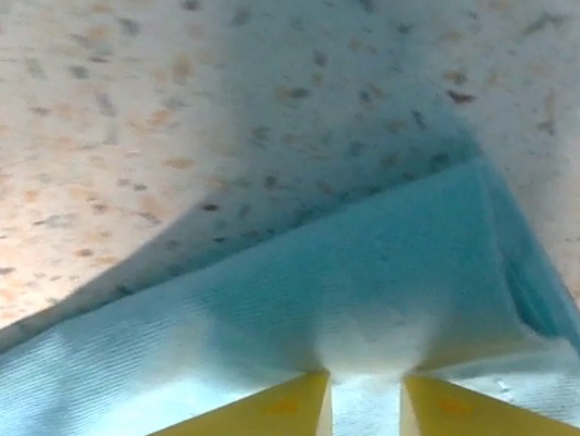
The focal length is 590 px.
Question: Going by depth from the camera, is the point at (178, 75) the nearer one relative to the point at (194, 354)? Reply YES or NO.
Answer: YES

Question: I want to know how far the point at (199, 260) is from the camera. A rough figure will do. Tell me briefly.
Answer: Estimated at 10 centimeters.

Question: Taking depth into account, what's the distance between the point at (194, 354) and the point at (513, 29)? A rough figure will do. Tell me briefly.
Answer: roughly 7 centimeters

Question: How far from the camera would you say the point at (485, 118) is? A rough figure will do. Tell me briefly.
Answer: I'd estimate 8 centimeters.

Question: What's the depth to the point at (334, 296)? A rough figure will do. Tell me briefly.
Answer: The camera is 9 centimeters from the point at (334, 296).

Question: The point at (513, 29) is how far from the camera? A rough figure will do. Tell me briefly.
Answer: About 7 centimeters from the camera.

